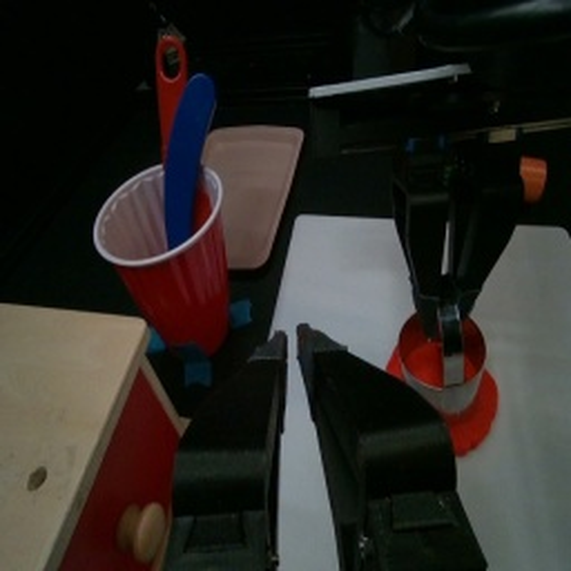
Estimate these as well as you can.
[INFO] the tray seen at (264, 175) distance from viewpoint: 43.5 cm
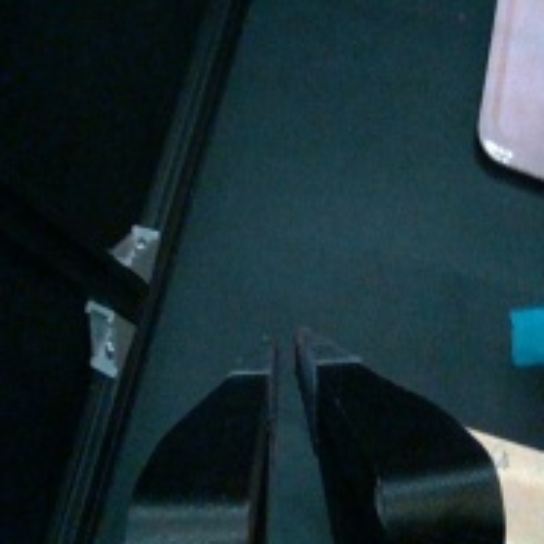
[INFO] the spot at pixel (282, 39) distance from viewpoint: 34.2 cm
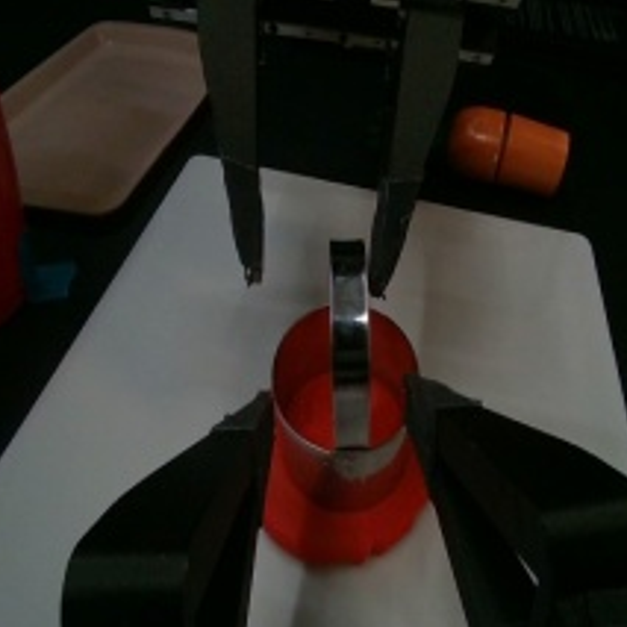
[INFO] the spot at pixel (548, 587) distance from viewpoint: 7.0 cm
